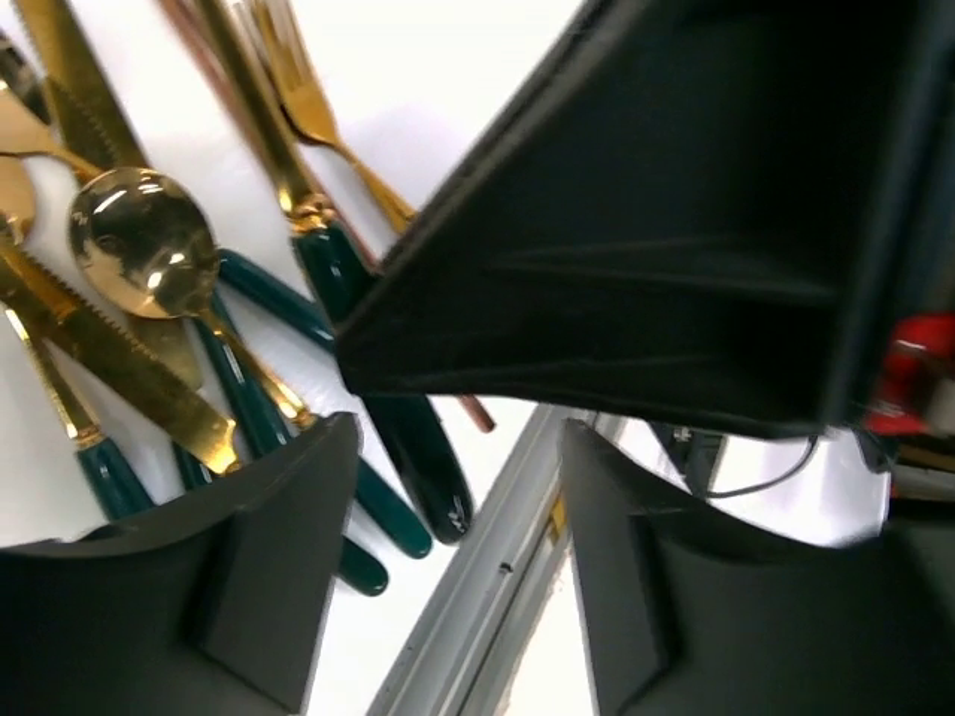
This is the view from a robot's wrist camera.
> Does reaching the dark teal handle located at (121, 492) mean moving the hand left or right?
Left.
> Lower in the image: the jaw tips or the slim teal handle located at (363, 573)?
The slim teal handle located at (363, 573).
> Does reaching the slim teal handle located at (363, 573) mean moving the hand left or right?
Left.
